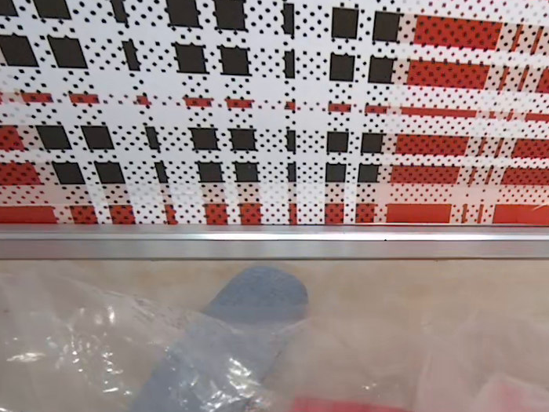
Depth estimate for pixel (x=134, y=18), please. -> 41.4 centimetres
How far off is pixel (x=223, y=213) from whoever took this picture? -> 53.2 centimetres
Range to pixel (x=334, y=217)? -> 53.3 centimetres
Is pixel (x=86, y=211) nearer than 20 centimetres to the camera or not? -> No
How far away from the viewer does pixel (x=390, y=307) sit? -> 43.0 centimetres
I'm trying to figure out if pixel (x=543, y=300) or pixel (x=6, y=249) is closer to the camera. Which? -> Pixel (x=543, y=300)
Please determine how far apart pixel (x=134, y=18) and pixel (x=334, y=217) are. -> 22.8 centimetres
